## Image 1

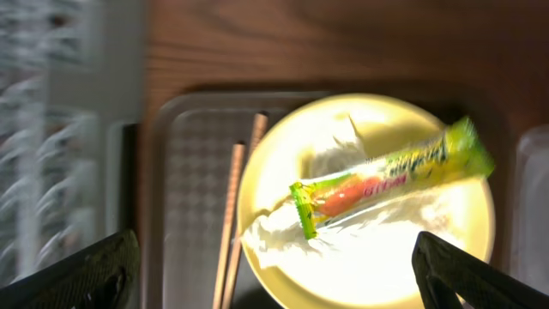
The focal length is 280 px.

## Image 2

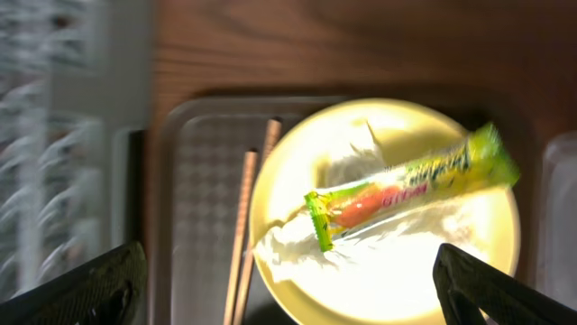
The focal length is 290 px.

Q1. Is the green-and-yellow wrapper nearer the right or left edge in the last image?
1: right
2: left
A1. 1

